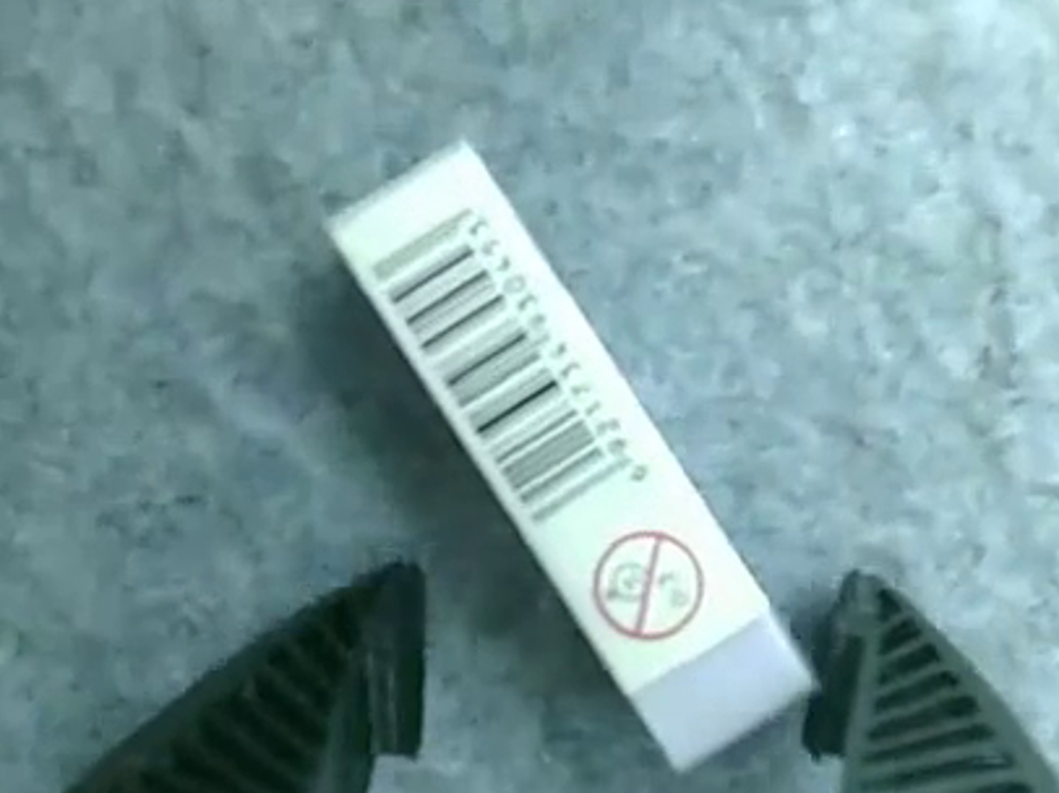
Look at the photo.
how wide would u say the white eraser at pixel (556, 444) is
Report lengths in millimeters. 15 mm
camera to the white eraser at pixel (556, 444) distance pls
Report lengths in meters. 0.107 m
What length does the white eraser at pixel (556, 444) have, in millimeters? 59 mm
